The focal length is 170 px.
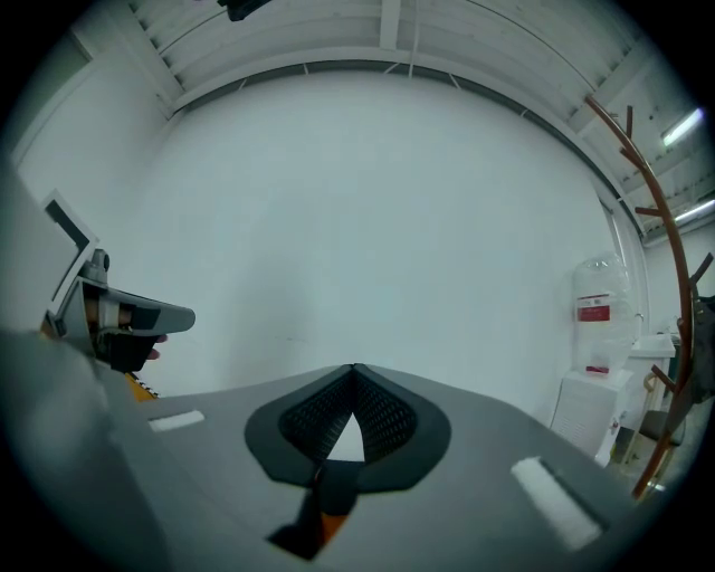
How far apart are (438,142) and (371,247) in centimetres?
57.5

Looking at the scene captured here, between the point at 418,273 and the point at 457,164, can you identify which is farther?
the point at 457,164

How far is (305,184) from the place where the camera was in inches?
19.22

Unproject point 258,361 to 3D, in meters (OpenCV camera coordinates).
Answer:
(-0.262, 0.210, 0.395)

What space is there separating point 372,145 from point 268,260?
1.802 feet

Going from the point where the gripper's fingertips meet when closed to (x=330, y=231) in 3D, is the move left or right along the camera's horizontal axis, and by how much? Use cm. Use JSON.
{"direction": "left", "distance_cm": 6.5}

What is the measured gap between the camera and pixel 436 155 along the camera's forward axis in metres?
0.52

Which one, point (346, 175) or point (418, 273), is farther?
point (346, 175)

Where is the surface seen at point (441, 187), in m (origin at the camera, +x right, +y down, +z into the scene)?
(0.290, -0.327, 0.487)

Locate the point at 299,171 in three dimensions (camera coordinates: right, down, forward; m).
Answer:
(-0.191, -0.386, 0.500)

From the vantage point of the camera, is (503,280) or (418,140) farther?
(418,140)

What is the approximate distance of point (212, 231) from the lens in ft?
1.52

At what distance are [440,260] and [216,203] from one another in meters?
0.80

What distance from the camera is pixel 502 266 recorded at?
1.442ft

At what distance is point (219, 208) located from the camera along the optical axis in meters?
0.48

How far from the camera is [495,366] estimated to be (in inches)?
15.23

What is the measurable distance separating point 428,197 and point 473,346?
1.542ft

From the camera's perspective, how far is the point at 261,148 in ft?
1.75

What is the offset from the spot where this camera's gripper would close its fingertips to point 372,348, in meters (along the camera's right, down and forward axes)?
(0.049, 0.107, 0.296)

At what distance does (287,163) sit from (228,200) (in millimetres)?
253

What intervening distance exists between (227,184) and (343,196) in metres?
0.47

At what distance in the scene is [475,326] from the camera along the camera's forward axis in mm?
409

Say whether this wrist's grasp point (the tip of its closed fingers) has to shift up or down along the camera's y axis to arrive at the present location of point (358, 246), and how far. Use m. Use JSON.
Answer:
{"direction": "up", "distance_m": 0.155}

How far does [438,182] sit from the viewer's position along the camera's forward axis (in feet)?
1.61

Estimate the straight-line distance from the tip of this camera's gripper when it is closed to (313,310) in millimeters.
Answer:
329
